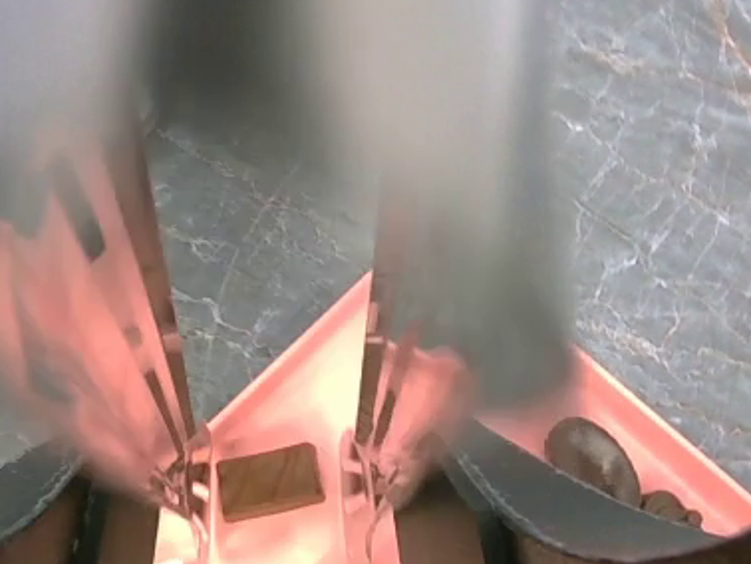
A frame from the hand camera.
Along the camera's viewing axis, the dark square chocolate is 25.9 cm out.
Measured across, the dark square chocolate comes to 2.0 cm.
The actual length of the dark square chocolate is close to 3.4 cm.
